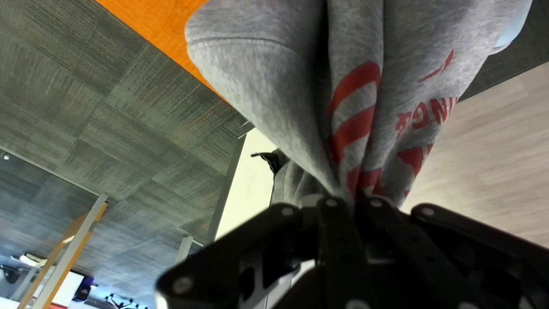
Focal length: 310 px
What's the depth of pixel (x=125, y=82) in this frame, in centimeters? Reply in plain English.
From the lens, pixel (x=125, y=82) is about 177.0 cm away.
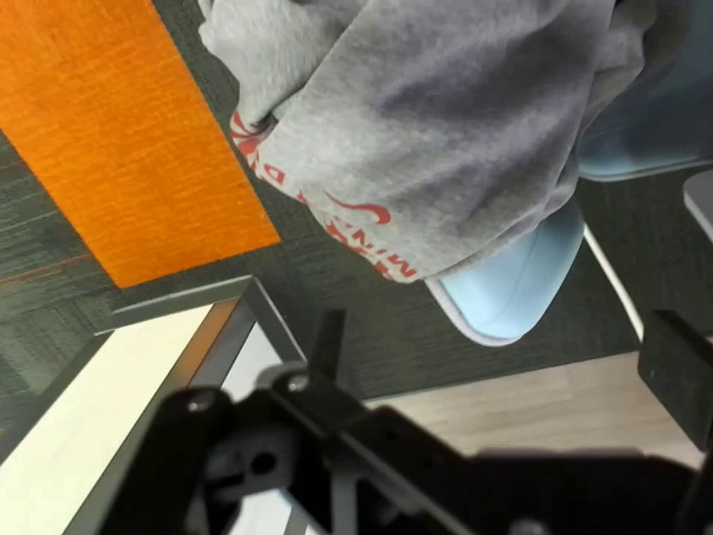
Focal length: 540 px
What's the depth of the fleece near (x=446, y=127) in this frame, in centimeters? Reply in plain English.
From the lens, the fleece near (x=446, y=127) is about 31.7 cm away.
